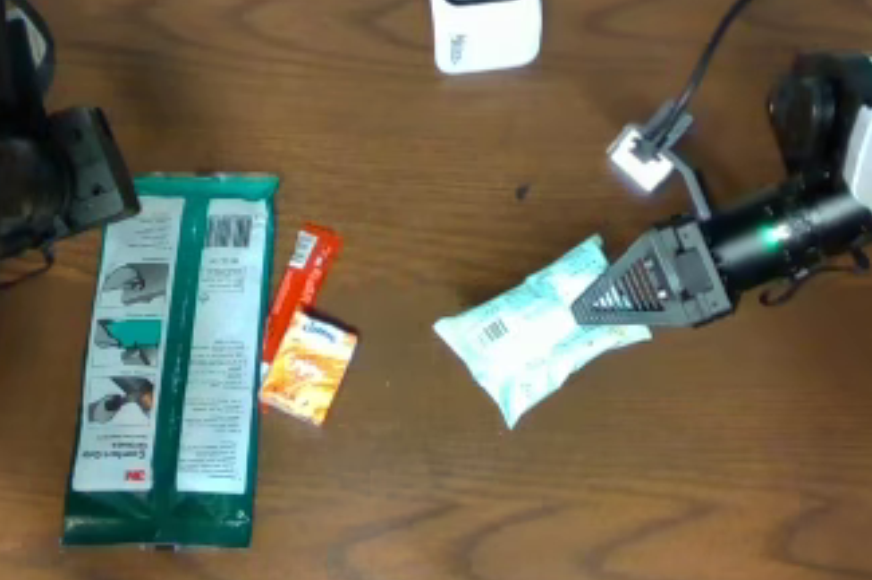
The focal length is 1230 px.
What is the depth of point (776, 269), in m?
0.742
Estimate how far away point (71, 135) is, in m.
0.699
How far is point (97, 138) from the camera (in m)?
0.697
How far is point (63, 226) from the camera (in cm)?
70.7
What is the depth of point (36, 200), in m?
0.651
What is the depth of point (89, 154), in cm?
69.9
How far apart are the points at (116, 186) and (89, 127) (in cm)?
3.6
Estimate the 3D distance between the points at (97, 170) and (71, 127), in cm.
2.8
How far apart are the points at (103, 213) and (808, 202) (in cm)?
41.2
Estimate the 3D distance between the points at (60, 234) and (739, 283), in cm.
40.6
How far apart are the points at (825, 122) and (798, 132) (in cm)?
2.2
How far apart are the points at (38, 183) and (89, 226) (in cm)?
6.5
